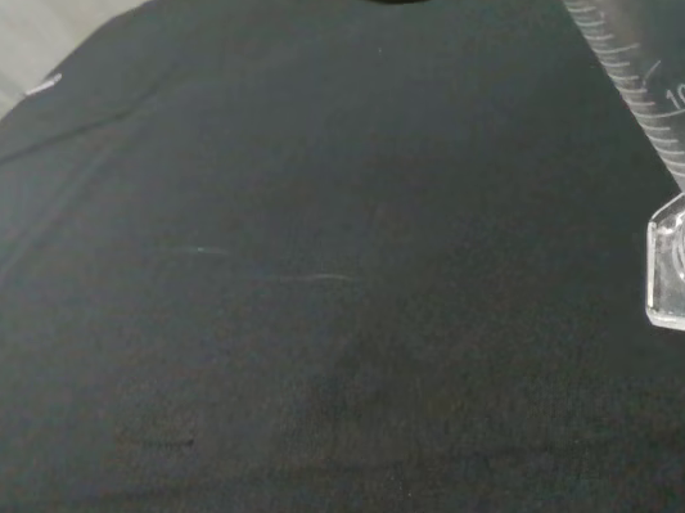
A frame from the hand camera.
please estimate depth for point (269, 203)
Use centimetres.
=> About 37 centimetres.
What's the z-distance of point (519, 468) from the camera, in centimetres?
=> That's 19 centimetres.
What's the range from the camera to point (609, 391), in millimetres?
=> About 198 millimetres from the camera.
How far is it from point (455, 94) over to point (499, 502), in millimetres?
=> Just about 226 millimetres.
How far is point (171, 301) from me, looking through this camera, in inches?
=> Its depth is about 13 inches.
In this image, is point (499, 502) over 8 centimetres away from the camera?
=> Yes
